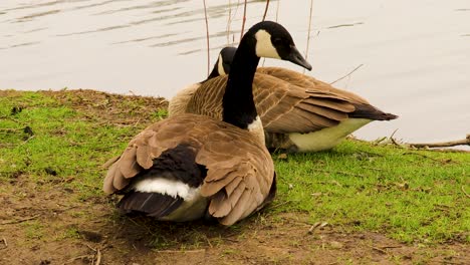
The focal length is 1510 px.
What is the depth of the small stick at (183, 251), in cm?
922.7
